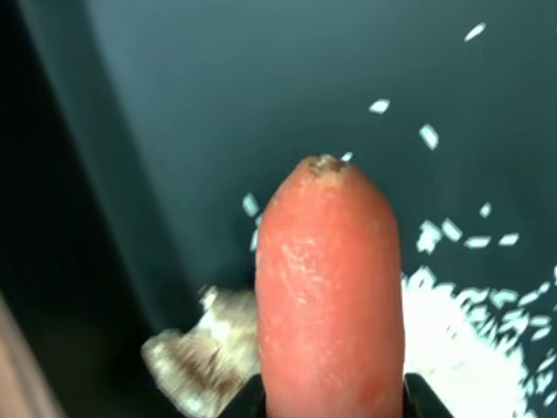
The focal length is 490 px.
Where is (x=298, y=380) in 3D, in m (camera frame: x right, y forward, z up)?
(0.003, 0.072, -0.025)

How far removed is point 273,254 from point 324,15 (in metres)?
0.083

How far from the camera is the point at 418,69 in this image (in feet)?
0.440

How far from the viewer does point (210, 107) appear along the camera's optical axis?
0.141m

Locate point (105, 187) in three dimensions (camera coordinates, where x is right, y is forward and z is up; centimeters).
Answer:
(-4.9, 15.0, 0.6)

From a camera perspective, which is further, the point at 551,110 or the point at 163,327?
the point at 163,327

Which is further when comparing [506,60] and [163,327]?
[163,327]

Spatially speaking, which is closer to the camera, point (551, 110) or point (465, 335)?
point (551, 110)

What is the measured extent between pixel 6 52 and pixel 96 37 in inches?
0.83

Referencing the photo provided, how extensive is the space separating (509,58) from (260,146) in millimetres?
74

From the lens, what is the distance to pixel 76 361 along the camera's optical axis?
13.6 cm

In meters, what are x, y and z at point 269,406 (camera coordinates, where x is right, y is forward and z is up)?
(-0.001, 0.079, -0.032)

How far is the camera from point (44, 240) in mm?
135

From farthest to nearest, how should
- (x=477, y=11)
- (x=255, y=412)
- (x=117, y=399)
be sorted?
(x=117, y=399) > (x=477, y=11) > (x=255, y=412)

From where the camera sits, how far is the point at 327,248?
72 millimetres

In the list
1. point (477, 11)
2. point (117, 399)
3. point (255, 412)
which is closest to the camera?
point (255, 412)

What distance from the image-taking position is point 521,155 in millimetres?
139

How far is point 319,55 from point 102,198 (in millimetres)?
75

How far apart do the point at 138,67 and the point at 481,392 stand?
0.150 m

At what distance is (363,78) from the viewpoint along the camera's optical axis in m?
0.136

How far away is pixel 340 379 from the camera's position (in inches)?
2.79

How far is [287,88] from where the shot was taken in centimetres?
13.9
